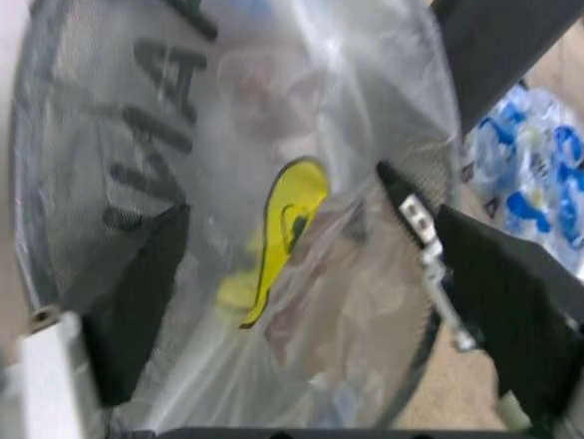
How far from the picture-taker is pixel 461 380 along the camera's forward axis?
65.5 cm

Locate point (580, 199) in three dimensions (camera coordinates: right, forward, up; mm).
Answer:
(781, 882, 42)

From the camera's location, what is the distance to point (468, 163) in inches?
37.33

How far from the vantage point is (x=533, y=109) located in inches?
39.96

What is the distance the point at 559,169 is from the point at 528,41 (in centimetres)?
45.7

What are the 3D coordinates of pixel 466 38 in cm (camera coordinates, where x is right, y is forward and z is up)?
(34.8, 64.1, 26.9)

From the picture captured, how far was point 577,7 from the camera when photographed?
55.0cm

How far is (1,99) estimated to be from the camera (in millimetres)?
384

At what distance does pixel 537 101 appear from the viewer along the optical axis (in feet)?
3.438

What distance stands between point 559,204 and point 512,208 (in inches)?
4.72

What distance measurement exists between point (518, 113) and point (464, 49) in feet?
1.515

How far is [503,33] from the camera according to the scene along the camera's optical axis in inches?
24.03

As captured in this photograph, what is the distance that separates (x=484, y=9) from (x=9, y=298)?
826 mm

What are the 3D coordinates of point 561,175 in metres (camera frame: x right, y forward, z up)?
(0.745, 0.898, 0.092)

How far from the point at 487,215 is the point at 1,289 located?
1.084 metres

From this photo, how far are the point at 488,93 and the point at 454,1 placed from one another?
15.8 cm

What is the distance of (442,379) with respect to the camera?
63.6 cm

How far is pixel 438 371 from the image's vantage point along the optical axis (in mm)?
638
